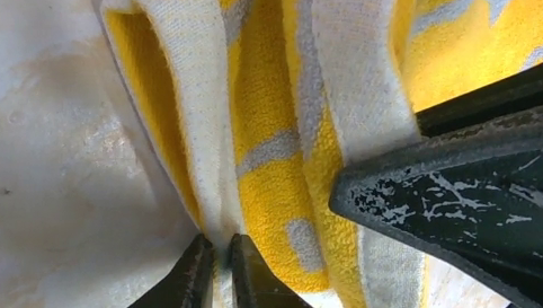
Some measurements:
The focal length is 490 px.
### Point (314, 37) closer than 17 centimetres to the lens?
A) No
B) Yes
B

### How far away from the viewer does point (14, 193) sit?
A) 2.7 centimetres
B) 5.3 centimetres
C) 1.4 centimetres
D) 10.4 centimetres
D

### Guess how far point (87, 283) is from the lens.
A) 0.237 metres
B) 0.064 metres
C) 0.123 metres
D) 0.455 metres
C

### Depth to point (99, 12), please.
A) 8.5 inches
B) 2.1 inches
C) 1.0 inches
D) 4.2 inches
D

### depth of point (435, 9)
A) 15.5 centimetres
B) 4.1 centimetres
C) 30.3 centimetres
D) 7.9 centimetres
A

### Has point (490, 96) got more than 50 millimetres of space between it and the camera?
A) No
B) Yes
B

